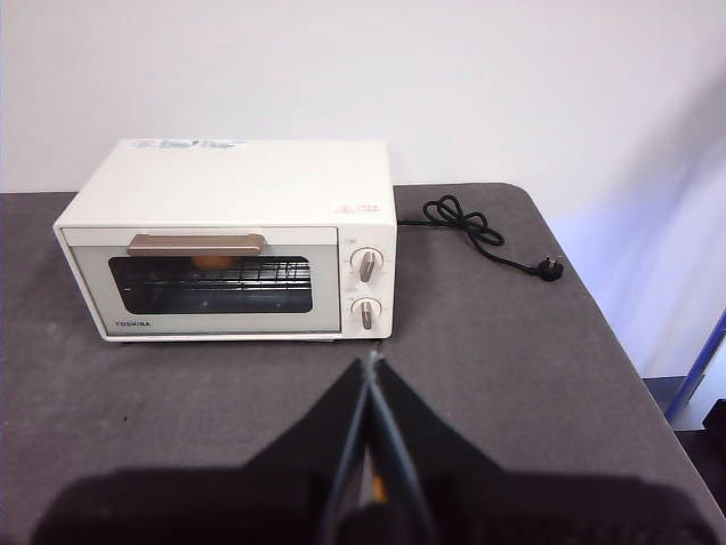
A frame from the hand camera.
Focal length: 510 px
Need depth of the spot at pixel (x=486, y=461) from the camera. Answer in m. Use a full sentence.

The camera sees the spot at pixel (x=486, y=461) at a depth of 0.085 meters.

Looking at this photo, is the spot at pixel (x=683, y=38) farther from the camera than the spot at pixel (x=606, y=375)?

Yes.

Distance from camera to the spot at pixel (x=105, y=386): does it exceed 1 meter?

No.

What's the range from the camera to the spot at pixel (x=330, y=158)? Answer in m. Use a full sentence.

In camera coordinates, the spot at pixel (x=330, y=158) has a depth of 0.669 meters.

Verify: the spot at pixel (x=700, y=499) has smaller depth from the camera than the spot at pixel (x=55, y=149).

Yes.

